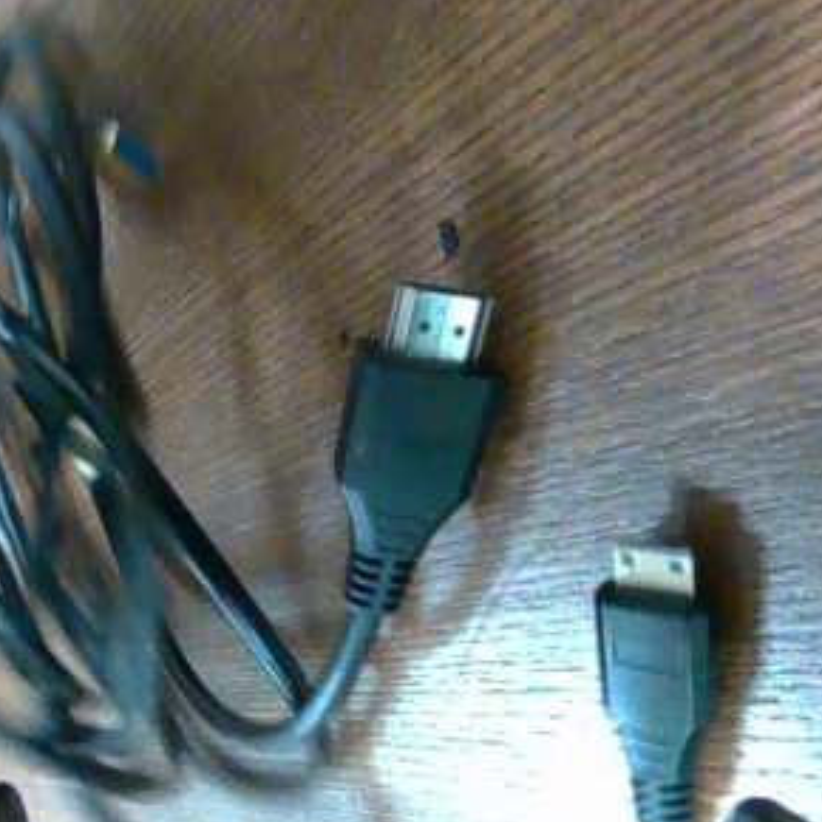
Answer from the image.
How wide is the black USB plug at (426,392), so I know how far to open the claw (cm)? approximately 2 cm
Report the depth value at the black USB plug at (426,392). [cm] approximately 13 cm
